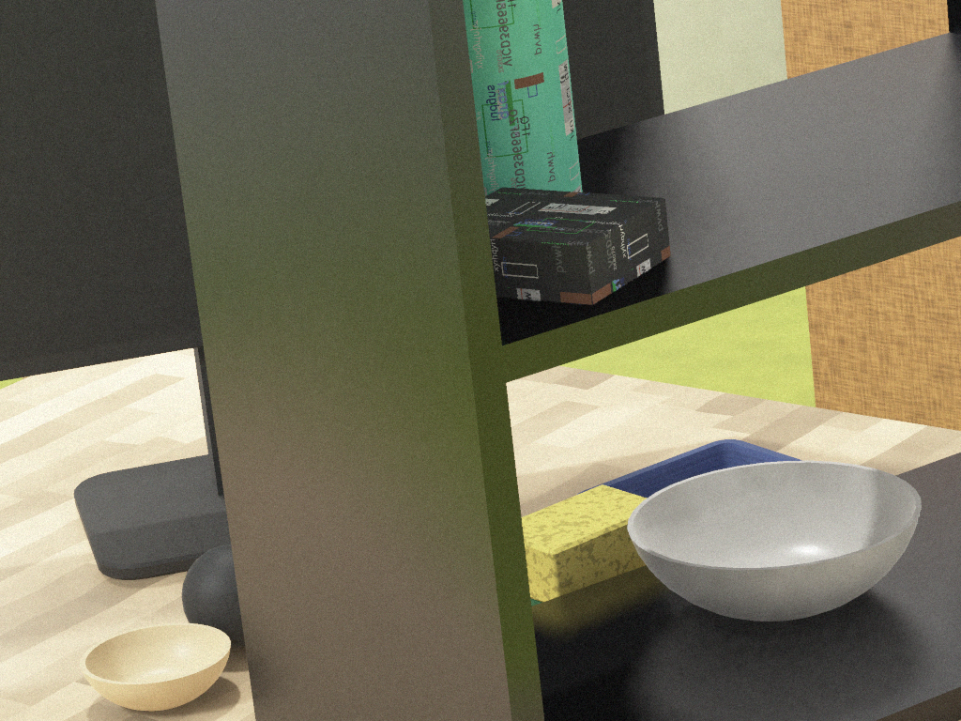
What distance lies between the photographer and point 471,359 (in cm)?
169.7

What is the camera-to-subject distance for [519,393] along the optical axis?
2.45 metres

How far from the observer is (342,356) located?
1.80 meters

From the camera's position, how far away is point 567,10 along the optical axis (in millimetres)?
2254

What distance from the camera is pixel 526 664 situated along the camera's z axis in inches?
68.90

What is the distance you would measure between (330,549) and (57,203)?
17.38 inches

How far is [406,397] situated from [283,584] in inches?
7.71

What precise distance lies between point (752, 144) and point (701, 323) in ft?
8.45

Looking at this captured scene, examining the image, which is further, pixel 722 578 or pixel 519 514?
pixel 722 578

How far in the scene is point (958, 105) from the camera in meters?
2.00

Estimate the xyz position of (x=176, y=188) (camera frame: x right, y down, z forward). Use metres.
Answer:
(-0.178, -0.101, 2.234)

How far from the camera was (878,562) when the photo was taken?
1977 mm

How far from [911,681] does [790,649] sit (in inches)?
3.13

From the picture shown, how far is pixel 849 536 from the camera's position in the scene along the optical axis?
2071 millimetres

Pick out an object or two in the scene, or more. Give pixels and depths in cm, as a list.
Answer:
- box [572, 243]: 174.0 cm

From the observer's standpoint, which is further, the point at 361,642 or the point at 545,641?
the point at 545,641

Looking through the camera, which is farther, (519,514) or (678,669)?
(678,669)

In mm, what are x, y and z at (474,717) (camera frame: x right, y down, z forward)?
(-3, 167, 1782)
